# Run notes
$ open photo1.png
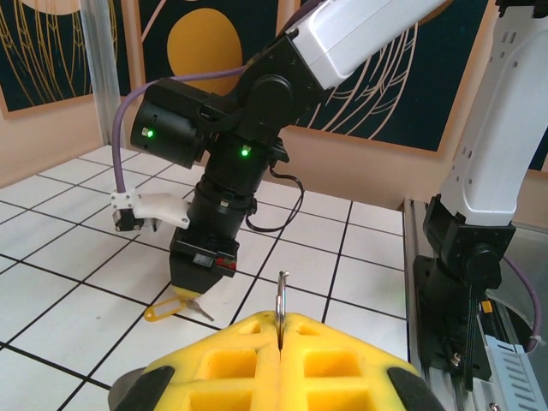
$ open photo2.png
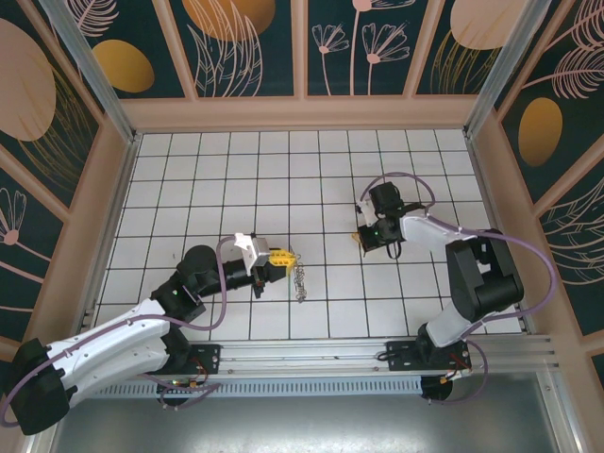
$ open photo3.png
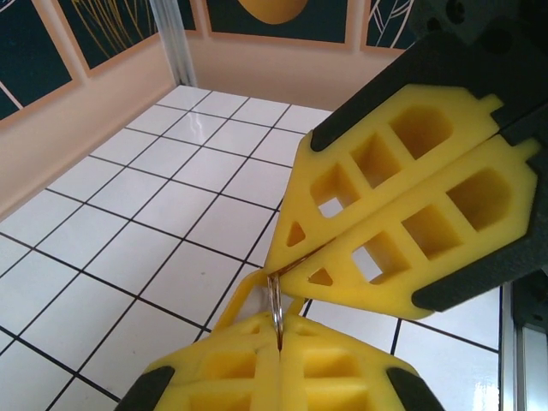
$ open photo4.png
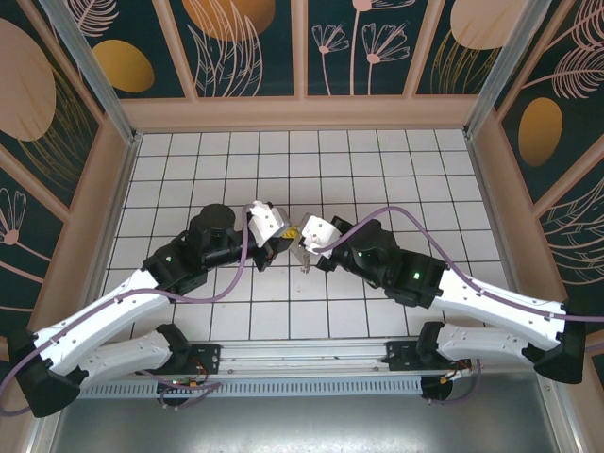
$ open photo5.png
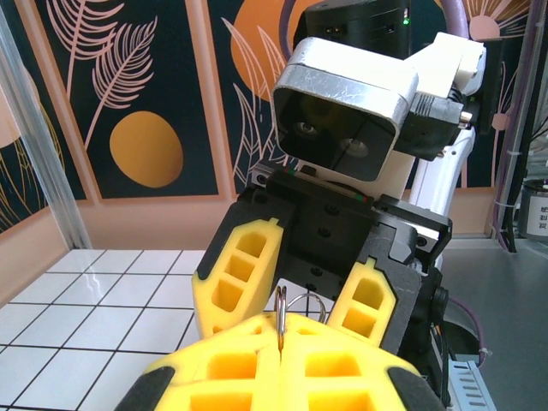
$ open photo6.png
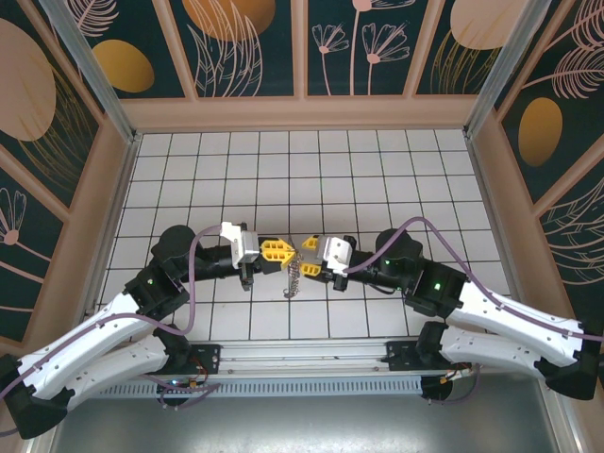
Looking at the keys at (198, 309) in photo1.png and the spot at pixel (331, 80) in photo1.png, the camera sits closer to the spot at pixel (331, 80) in photo1.png.
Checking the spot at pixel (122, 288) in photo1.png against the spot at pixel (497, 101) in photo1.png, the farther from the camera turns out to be the spot at pixel (122, 288) in photo1.png.
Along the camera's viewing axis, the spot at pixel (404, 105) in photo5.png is 10.3 cm out.
